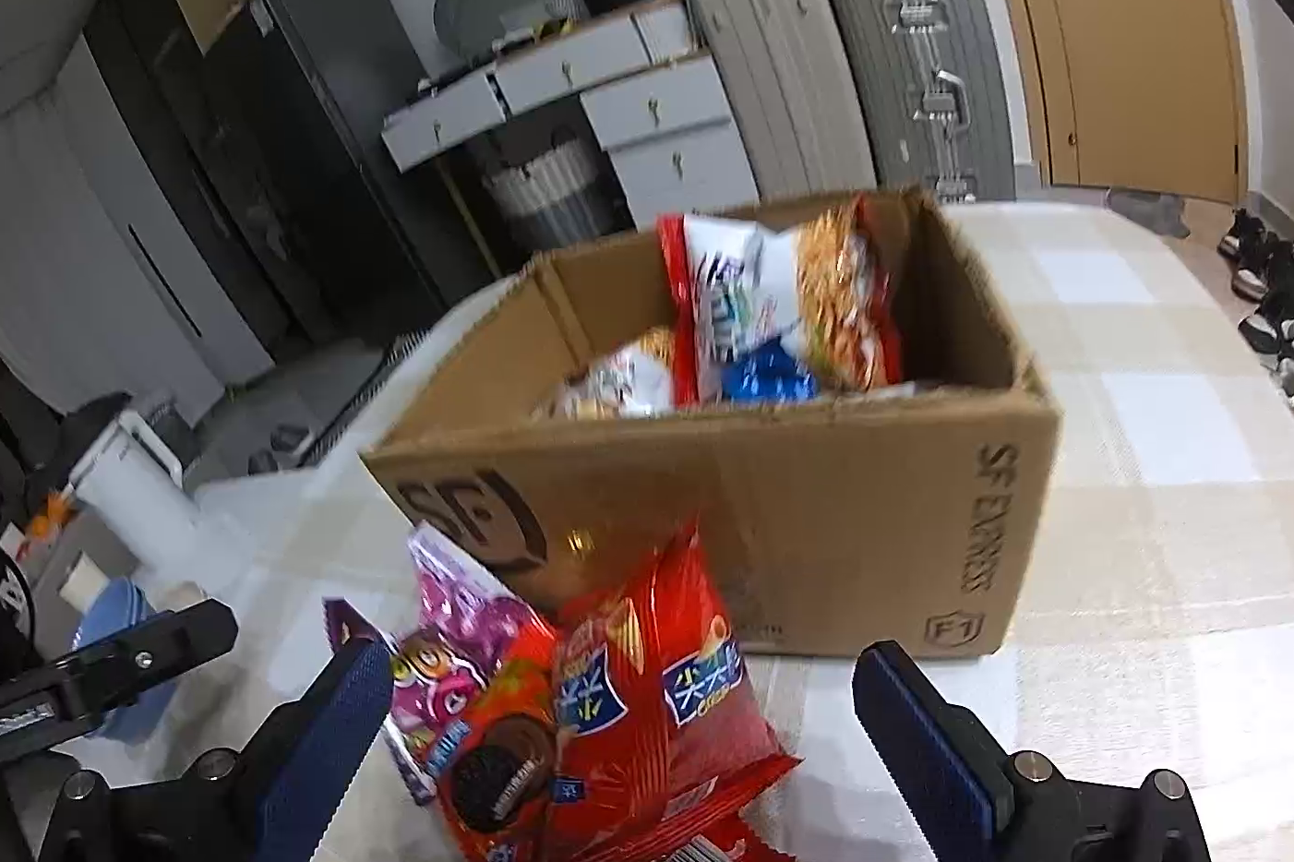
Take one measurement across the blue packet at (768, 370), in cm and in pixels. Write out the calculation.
True size ≈ 3.2 cm
Edges: (721, 372), (805, 369)
Size in the image = sqrt((805 - 721)^2 + (372 - 369)^2) = 84 px
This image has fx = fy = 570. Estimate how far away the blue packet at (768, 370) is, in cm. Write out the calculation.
Depth = focal length * true size / size in the image = 570 * 3.2 / 84 = 21.7 cm
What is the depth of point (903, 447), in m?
0.119
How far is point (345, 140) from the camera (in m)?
1.630
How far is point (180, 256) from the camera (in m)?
2.408
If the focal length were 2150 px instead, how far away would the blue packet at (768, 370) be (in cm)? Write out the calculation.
Depth = focal length * true size / size in the image = 2150 * 3.2 / 84 = 81.9 cm
